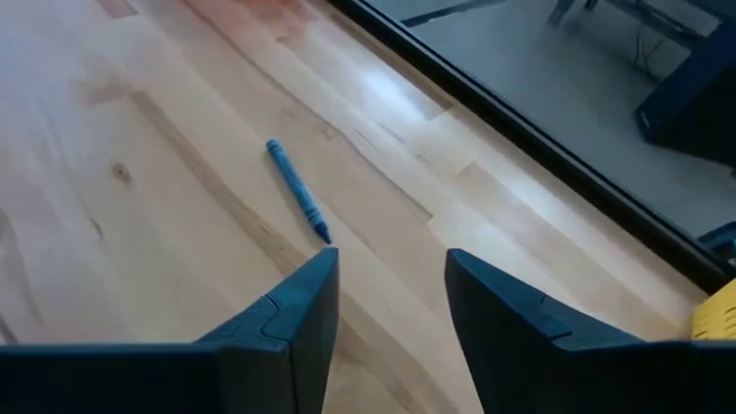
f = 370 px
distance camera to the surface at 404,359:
21.1cm.
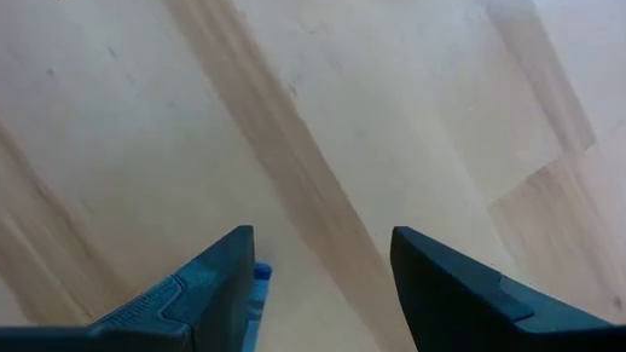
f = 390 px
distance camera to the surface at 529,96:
15.1cm.
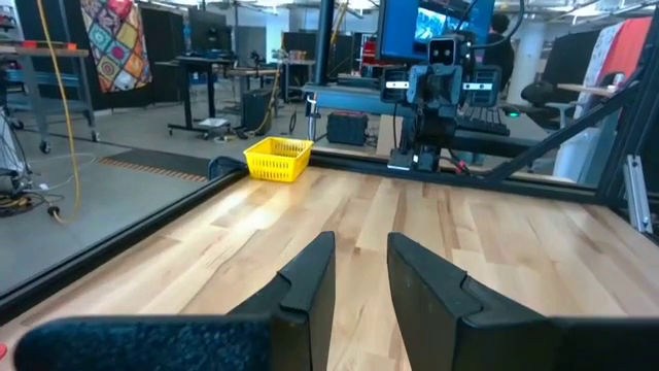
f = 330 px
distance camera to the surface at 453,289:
6.8cm.
